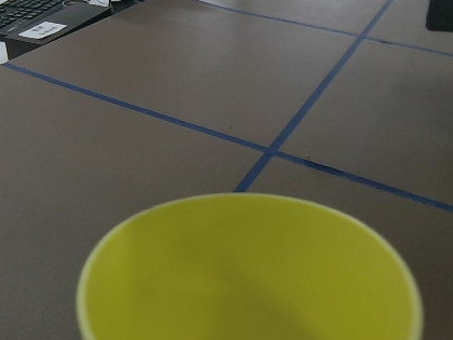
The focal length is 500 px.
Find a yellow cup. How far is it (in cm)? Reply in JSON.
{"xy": [223, 287], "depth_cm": 16.3}
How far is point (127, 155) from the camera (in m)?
0.514
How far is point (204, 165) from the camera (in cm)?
50.4
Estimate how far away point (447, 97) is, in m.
0.651
